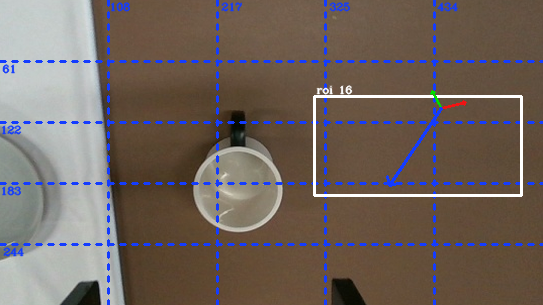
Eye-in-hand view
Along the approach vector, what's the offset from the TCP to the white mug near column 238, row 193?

34.1 centimetres

